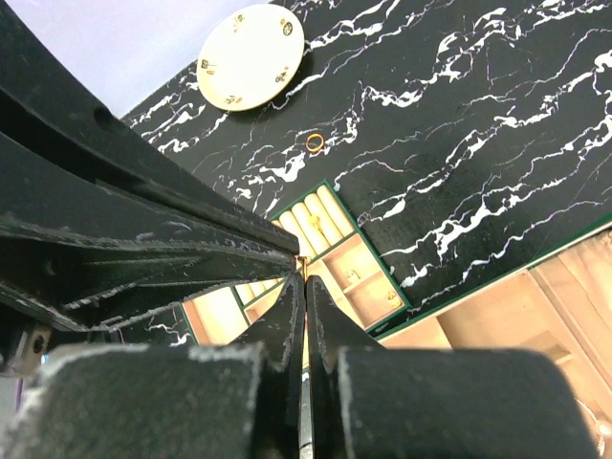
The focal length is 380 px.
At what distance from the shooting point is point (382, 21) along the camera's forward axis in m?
0.440

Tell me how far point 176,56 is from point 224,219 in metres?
0.518

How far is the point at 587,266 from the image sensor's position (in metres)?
0.247

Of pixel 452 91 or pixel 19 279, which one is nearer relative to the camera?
pixel 19 279

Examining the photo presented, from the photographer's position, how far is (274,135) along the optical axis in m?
0.454

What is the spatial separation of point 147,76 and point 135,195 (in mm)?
527

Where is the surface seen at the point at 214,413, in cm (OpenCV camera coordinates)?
(-1.0, 1.8, 3.7)

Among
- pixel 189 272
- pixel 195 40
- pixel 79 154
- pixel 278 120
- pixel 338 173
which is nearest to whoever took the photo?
pixel 79 154

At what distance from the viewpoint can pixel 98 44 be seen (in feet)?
1.627

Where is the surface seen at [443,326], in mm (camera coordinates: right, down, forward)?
(121, 84, 338)

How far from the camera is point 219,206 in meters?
0.123

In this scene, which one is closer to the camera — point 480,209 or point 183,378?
point 183,378

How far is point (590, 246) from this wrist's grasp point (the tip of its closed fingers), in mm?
205

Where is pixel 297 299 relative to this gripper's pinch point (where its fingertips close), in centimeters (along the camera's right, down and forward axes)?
(-0.2, 0.1, -3.5)

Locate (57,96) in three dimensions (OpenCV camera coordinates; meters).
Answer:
(-0.063, -0.034, 0.093)

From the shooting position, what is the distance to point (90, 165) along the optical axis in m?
0.101

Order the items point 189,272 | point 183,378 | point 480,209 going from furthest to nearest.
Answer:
point 480,209, point 189,272, point 183,378

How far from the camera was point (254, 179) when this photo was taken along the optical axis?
449 mm

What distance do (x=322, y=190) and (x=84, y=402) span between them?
369 mm

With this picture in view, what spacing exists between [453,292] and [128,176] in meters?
0.314

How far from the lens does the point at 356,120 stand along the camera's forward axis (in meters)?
0.422

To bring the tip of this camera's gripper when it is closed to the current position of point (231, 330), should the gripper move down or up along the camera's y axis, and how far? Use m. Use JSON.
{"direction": "down", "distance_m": 0.086}

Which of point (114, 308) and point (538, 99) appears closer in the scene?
point (114, 308)

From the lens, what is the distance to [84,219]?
0.292 ft

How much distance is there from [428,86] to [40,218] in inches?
15.88

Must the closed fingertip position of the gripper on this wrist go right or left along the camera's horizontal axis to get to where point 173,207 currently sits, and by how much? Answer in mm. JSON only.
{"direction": "left", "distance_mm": 40}

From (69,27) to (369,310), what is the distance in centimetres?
50.0
